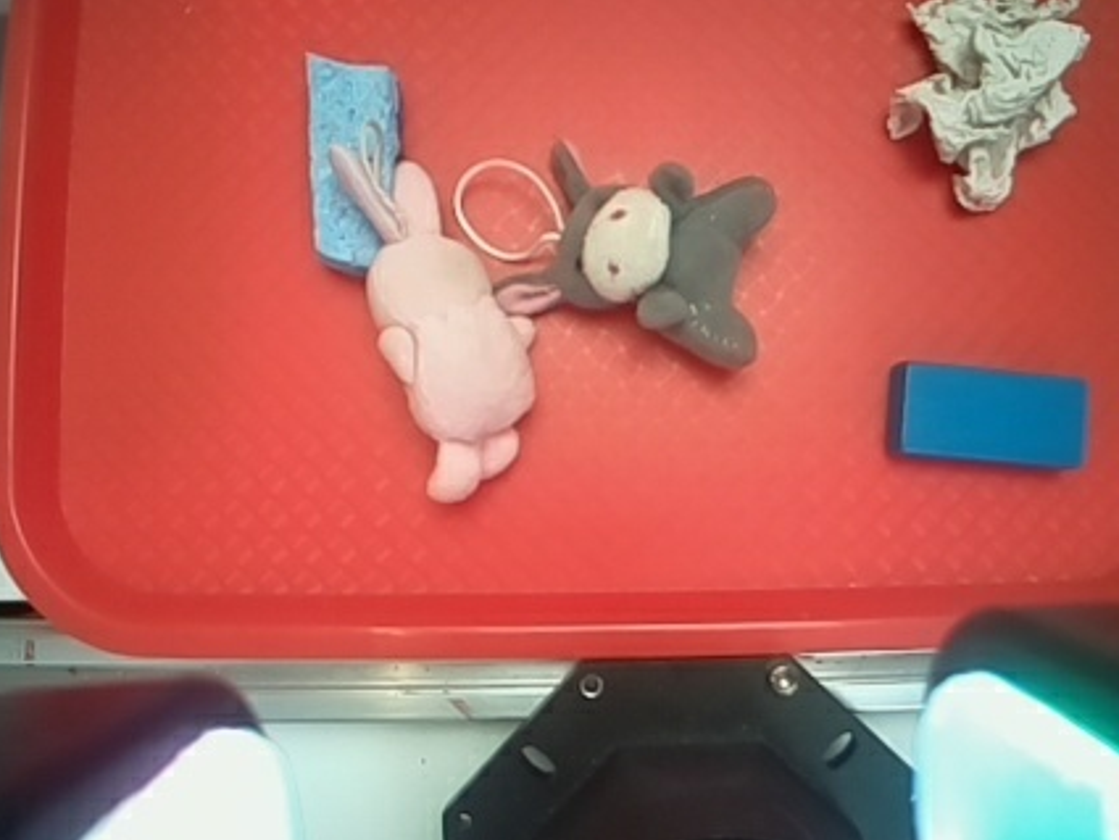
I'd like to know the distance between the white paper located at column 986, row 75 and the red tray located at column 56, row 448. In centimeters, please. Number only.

32.7

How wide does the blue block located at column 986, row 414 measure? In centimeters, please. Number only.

3.1

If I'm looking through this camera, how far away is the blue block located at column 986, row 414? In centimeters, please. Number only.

27.9

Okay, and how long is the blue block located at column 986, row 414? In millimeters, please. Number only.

66

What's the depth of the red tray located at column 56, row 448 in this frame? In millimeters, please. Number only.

283

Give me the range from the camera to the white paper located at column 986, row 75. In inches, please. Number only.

10.6

